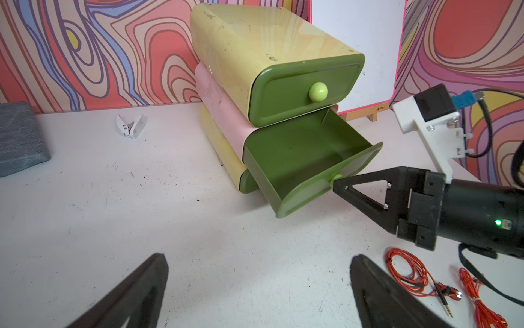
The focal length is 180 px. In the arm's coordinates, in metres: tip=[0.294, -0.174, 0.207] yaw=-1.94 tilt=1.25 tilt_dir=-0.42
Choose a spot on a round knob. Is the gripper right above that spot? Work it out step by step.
Round knob: at (319, 88)
Where the gripper would land: (239, 318)
Gap right in the picture: about 0.070 m
Gap up in the picture: about 0.193 m
Picture right, in the arm's axes = (cos(yaw), sin(yaw)) = (cos(-1.94), sin(-1.94)) = (-0.361, -0.933)
Picture up, in the arm's axes = (-sin(yaw), cos(yaw)) = (0.933, -0.361)
Move = gap right * picture right + gap up * picture up = 0.070 * (-0.361, -0.933) + 0.193 * (0.933, -0.361) = (0.155, -0.135) m
New position = tip + move = (0.294, -0.174) + (0.155, -0.135) = (0.449, -0.309) m
Length of the move = sqrt(0.155^2 + (-0.135)^2) = 0.206 m
Lined up (within 0.02 m)? 0.206 >= 0.02, so no
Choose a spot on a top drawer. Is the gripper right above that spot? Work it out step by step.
Top drawer: at (268, 56)
Where the gripper would land: (239, 318)
Gap right in the picture: about 0.000 m
Gap up in the picture: about 0.182 m
Picture right, in the arm's axes = (cos(yaw), sin(yaw)) = (cos(-1.94), sin(-1.94)) = (-0.361, -0.933)
Picture up, in the arm's axes = (-sin(yaw), cos(yaw)) = (0.933, -0.361)
Move = gap right * picture right + gap up * picture up = 0.000 * (-0.361, -0.933) + 0.182 * (0.933, -0.361) = (0.170, -0.066) m
New position = tip + move = (0.294, -0.174) + (0.170, -0.066) = (0.464, -0.240) m
Length of the move = sqrt(0.170^2 + (-0.066)^2) = 0.182 m
Lined up (within 0.02 m)? 0.182 >= 0.02, so no
